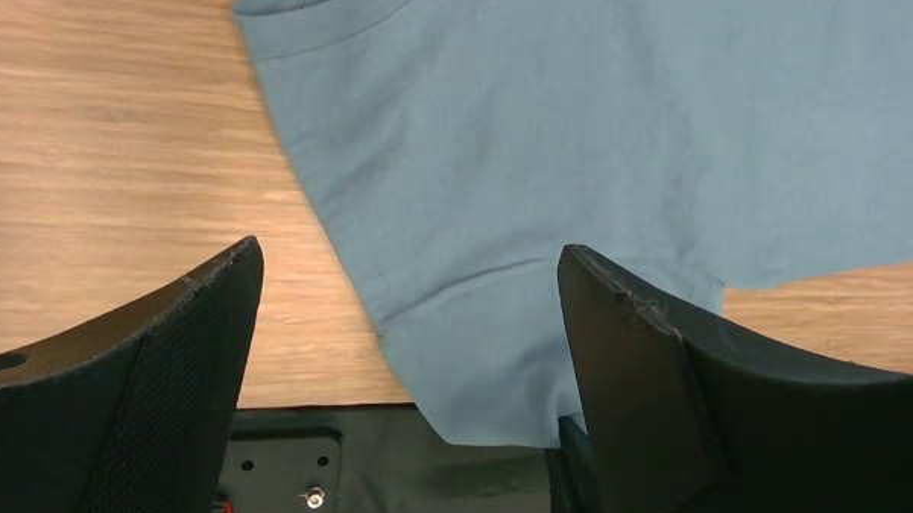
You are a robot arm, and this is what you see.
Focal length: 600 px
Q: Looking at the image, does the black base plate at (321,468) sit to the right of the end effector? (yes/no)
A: no
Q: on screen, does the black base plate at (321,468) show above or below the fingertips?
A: below
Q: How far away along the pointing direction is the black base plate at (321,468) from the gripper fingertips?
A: about 0.3 inches
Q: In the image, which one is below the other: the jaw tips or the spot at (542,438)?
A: the spot at (542,438)
